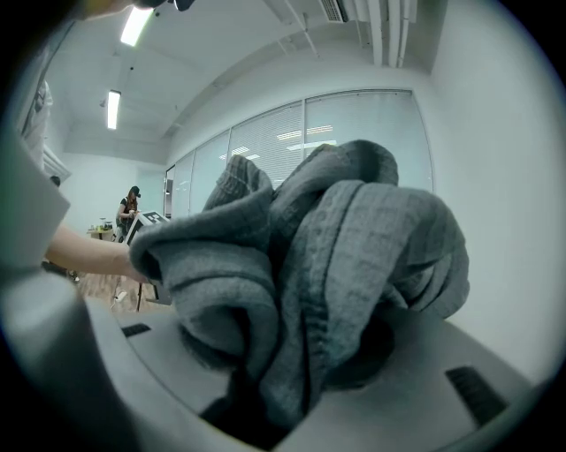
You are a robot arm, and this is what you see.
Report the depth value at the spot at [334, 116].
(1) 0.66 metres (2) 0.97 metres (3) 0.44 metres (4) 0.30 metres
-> (2) 0.97 metres
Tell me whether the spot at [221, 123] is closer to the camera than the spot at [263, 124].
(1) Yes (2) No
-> (2) No
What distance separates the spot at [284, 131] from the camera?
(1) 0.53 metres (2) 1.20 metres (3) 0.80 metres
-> (2) 1.20 metres
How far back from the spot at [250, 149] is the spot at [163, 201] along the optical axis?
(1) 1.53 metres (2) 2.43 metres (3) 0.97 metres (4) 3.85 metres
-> (1) 1.53 metres
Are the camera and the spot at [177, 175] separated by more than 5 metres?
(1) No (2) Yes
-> (1) No
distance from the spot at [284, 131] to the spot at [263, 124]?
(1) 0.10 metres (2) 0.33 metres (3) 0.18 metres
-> (2) 0.33 metres
